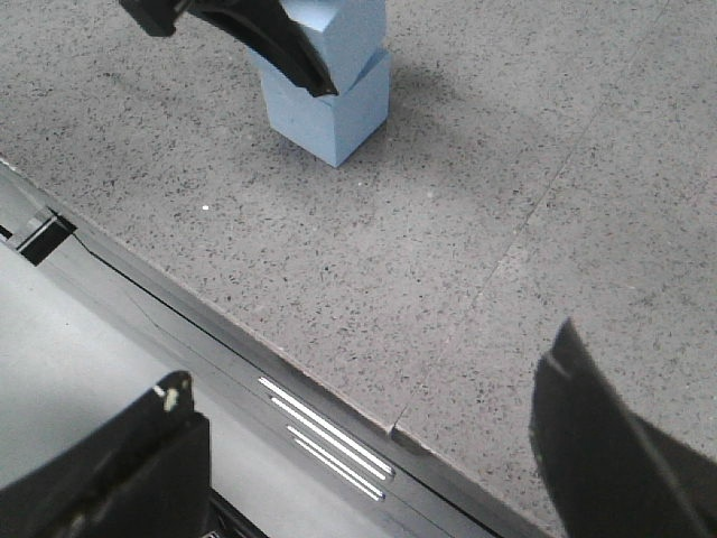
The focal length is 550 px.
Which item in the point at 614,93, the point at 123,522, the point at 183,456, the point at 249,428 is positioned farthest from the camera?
the point at 249,428

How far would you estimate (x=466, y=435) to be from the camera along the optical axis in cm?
29.2

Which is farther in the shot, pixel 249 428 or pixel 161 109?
pixel 249 428

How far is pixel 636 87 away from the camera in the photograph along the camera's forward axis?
1.340 ft

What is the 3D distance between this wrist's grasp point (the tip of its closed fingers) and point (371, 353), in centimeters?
19.8

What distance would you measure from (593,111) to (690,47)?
0.110m

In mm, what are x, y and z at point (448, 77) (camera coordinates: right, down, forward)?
(70, -133, 414)

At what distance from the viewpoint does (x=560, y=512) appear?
4.04 inches

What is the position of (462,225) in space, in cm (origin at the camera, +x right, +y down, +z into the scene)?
(6.9, -1.9, 35.3)

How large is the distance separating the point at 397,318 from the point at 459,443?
7.6 centimetres

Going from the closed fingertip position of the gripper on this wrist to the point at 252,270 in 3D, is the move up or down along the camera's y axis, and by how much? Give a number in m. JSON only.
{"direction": "up", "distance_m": 0.023}

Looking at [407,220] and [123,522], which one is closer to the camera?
[123,522]

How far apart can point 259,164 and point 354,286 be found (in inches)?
4.43

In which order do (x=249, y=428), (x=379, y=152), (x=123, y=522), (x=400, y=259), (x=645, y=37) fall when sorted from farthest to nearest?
1. (x=249, y=428)
2. (x=645, y=37)
3. (x=379, y=152)
4. (x=400, y=259)
5. (x=123, y=522)

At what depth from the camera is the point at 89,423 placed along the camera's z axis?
114.2 centimetres

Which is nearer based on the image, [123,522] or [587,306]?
[123,522]

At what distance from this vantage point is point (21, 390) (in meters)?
1.172

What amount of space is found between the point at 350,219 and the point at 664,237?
19.7 cm

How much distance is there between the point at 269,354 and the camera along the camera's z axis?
33.0cm

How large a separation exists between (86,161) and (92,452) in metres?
0.341

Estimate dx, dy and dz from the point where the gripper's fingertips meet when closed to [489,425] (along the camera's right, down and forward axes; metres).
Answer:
(0.068, 0.058, 0.178)

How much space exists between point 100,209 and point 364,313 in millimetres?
186

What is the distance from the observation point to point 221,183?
0.369 metres

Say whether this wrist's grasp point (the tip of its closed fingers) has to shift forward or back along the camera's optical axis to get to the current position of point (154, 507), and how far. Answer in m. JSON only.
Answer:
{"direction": "back", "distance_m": 0.025}

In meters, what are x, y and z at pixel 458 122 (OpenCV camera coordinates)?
(0.074, -0.095, 0.393)

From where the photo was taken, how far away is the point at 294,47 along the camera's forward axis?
281 millimetres

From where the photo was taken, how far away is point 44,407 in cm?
115.6
